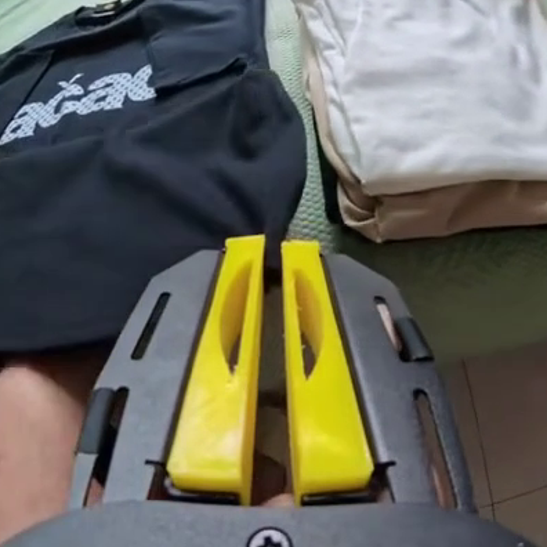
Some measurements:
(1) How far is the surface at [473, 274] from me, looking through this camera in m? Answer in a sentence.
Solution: Its depth is about 0.289 metres.
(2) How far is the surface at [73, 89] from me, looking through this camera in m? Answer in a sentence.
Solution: Its depth is about 0.456 metres.
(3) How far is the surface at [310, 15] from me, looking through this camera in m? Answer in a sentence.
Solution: Its depth is about 0.318 metres.
